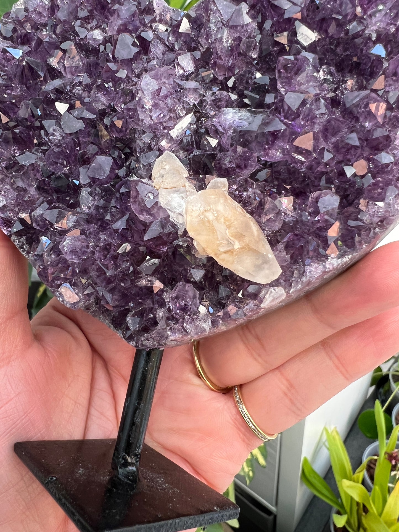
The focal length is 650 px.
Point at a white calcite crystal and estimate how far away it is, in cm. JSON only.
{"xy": [215, 222], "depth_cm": 19.1}
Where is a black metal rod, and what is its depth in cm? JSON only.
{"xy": [137, 414], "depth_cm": 22.5}
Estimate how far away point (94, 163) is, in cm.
19.9
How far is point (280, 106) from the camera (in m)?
0.19
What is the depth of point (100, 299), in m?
0.21
